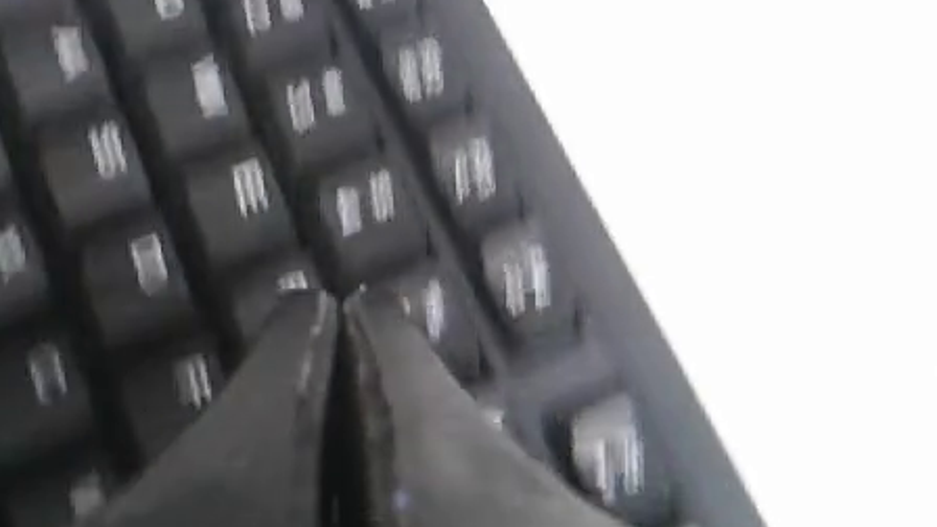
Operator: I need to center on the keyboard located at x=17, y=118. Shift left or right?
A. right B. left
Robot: B.
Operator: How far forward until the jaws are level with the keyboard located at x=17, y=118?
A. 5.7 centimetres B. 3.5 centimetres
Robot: A.
